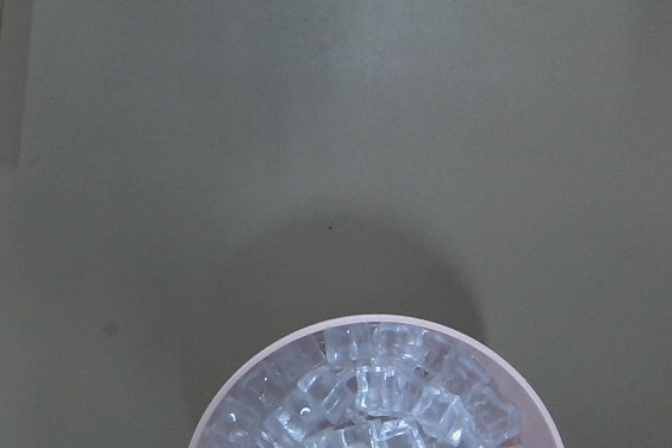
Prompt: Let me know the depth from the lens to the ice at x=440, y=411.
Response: 11.7 inches

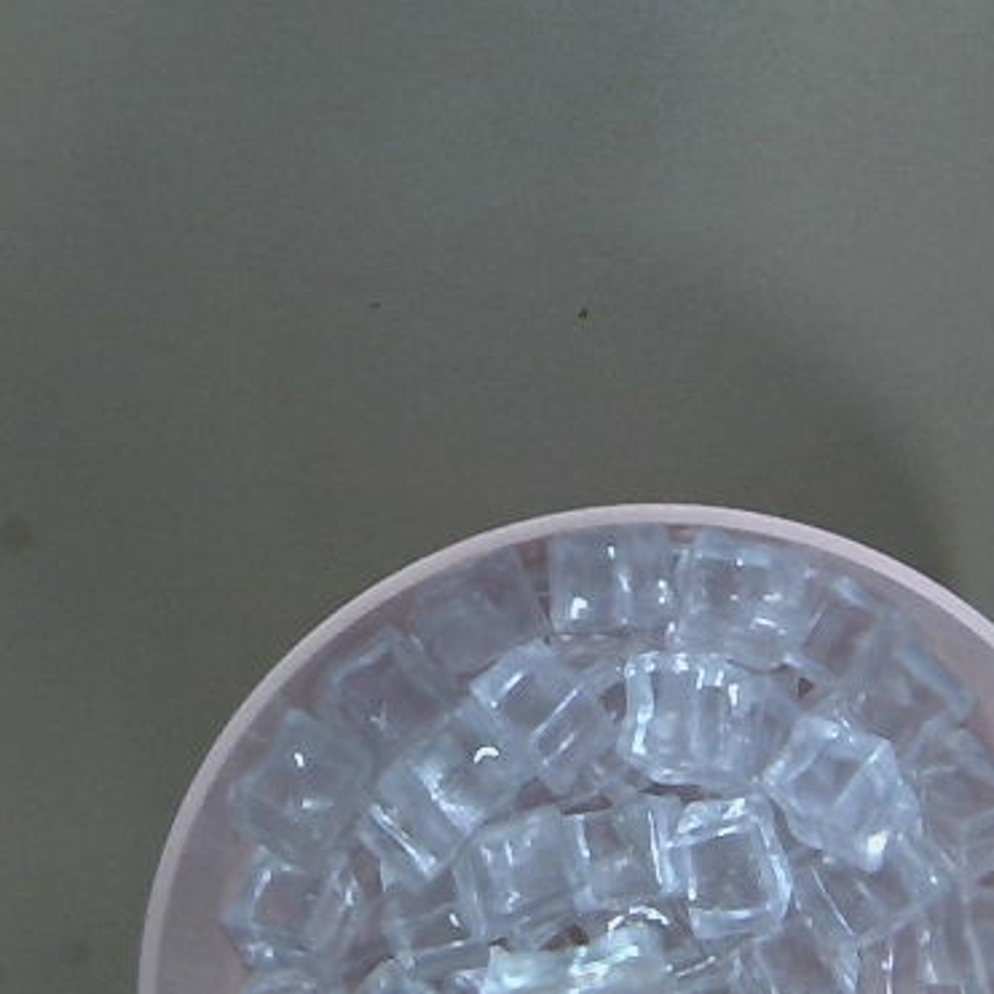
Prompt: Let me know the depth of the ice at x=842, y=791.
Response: 10.1 inches

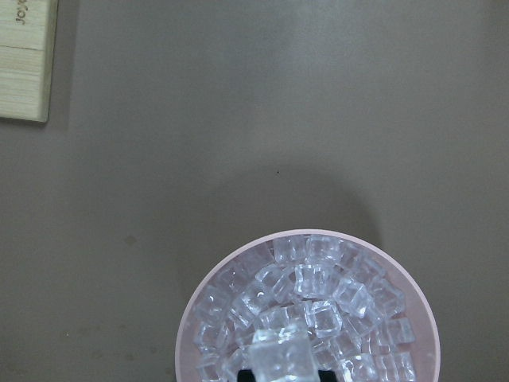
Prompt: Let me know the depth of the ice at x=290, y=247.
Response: 11.1 inches

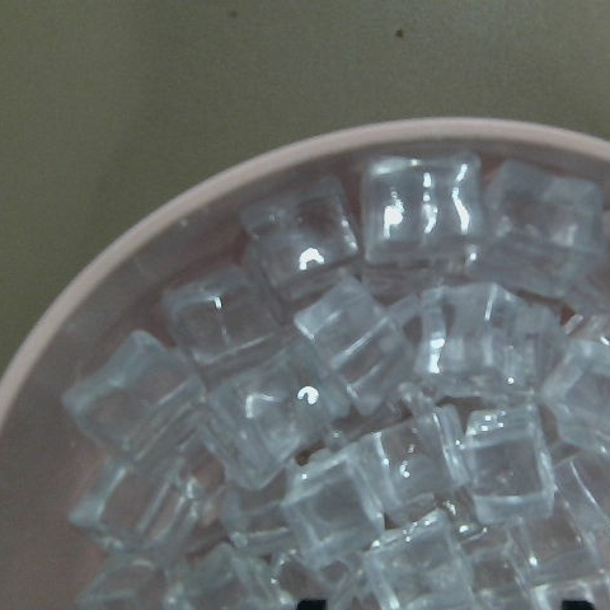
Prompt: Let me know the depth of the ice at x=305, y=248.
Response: 5.2 inches

